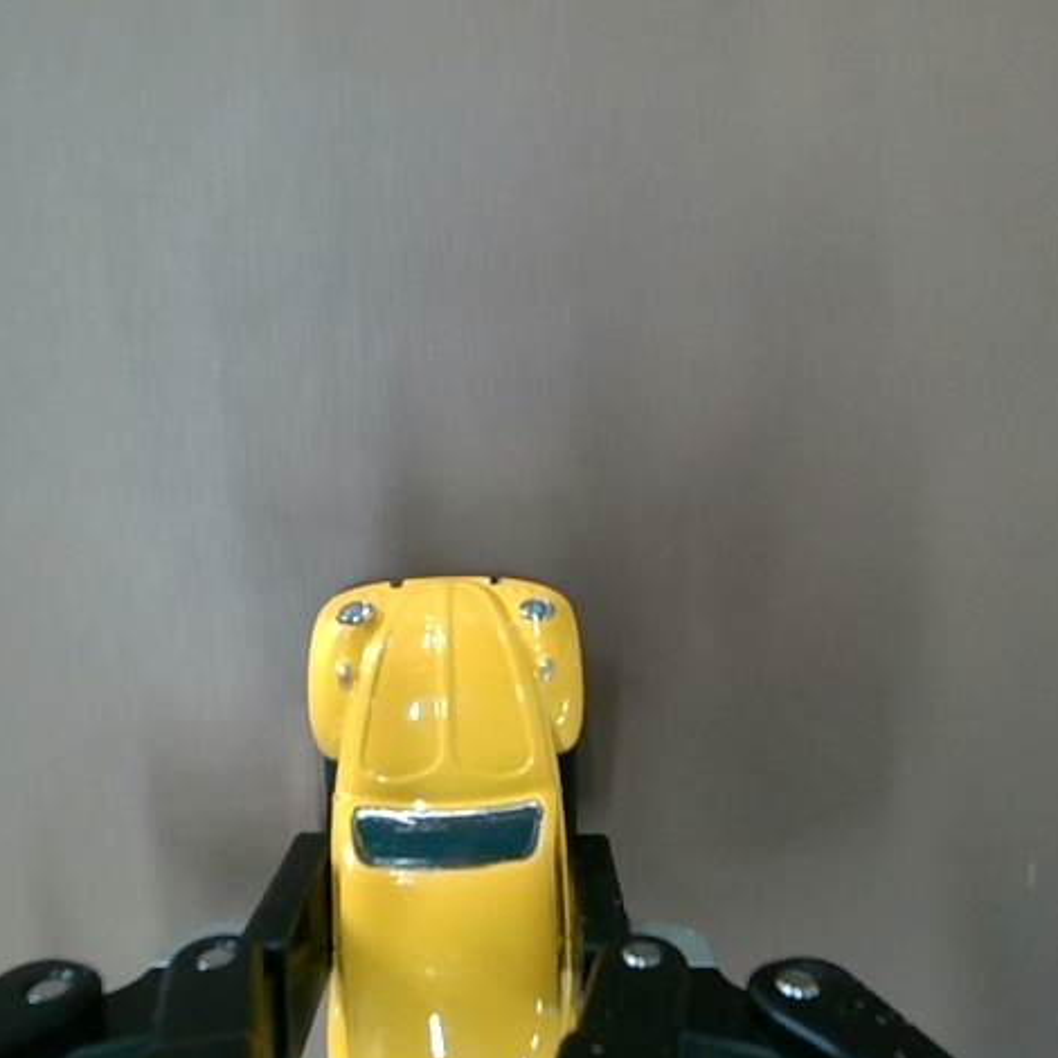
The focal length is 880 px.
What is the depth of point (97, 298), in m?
0.16
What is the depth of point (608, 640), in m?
0.17
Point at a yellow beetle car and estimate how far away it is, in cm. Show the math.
Position in the image: (444, 680)
Edges: (332, 828), (566, 828)
Span in the image = 566 - 332 = 234 px
True span: about 3.7 cm
Distance = focal length * true span / span in the image = 880 * 3.7 / 234 = 13.9 cm
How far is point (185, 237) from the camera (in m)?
0.16
